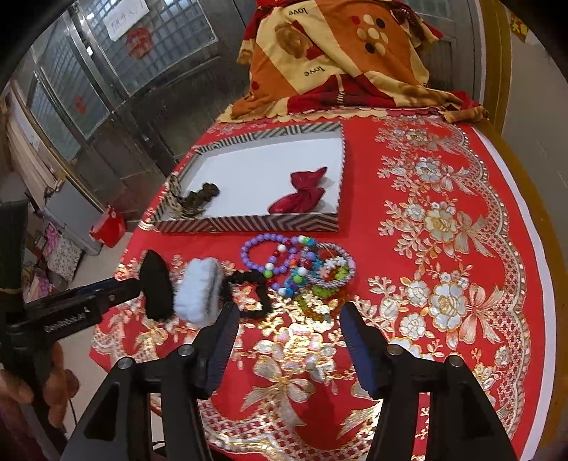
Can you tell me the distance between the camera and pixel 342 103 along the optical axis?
1.443 ft

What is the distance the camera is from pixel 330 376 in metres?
0.18

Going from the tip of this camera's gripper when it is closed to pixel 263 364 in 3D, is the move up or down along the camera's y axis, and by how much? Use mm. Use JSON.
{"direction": "down", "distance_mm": 83}

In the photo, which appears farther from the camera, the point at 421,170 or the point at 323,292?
the point at 421,170

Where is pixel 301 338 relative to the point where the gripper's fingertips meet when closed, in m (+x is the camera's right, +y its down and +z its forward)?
(0.014, 0.054, 0.084)

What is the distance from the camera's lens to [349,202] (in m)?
0.29

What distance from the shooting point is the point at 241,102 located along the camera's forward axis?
0.57 metres

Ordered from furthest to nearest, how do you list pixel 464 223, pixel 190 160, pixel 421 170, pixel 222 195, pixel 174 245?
pixel 190 160 → pixel 222 195 → pixel 174 245 → pixel 421 170 → pixel 464 223

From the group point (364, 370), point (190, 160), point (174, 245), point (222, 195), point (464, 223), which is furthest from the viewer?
point (190, 160)

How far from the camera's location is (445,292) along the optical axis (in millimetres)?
190

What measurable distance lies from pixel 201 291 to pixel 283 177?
224mm

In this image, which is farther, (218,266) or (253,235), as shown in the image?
(253,235)

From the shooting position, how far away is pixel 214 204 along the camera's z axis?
1.195 ft

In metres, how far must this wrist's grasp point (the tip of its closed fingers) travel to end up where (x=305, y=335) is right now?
0.10

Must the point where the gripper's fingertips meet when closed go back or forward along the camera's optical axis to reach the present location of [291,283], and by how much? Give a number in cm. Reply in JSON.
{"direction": "forward", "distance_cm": 10.3}

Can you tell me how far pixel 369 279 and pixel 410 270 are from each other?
0.05 meters

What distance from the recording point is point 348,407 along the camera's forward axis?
0.16 metres

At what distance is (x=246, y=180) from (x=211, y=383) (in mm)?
354

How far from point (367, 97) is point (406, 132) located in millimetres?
172

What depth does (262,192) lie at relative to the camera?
342 millimetres

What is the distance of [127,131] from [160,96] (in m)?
0.33

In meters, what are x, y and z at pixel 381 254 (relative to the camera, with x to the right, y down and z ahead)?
(0.110, 0.003, 0.237)

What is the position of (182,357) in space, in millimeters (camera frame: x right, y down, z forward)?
(-40, 41, 71)

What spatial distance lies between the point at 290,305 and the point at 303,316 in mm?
20

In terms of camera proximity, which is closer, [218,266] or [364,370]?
[364,370]

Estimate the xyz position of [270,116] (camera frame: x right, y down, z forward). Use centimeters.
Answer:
(-4.2, -36.2, 50.3)

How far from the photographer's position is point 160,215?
1.205ft
